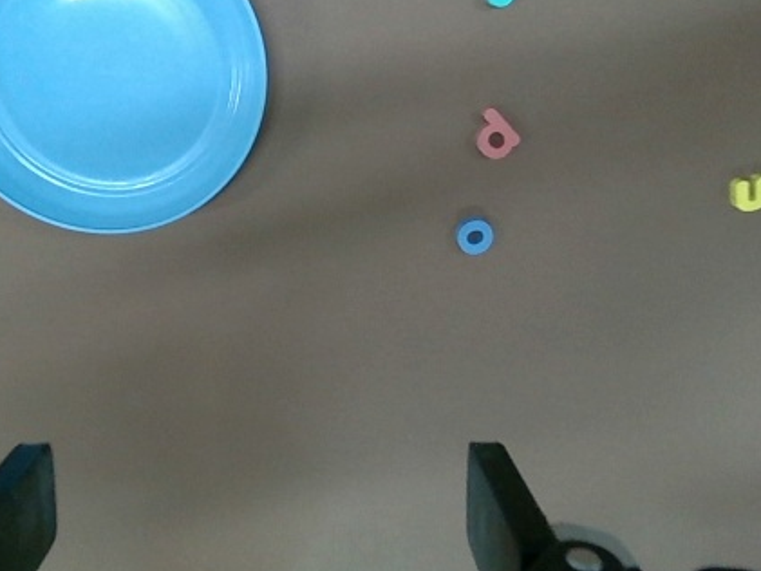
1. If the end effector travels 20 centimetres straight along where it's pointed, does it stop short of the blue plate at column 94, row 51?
yes
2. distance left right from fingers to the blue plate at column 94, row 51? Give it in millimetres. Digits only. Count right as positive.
-119
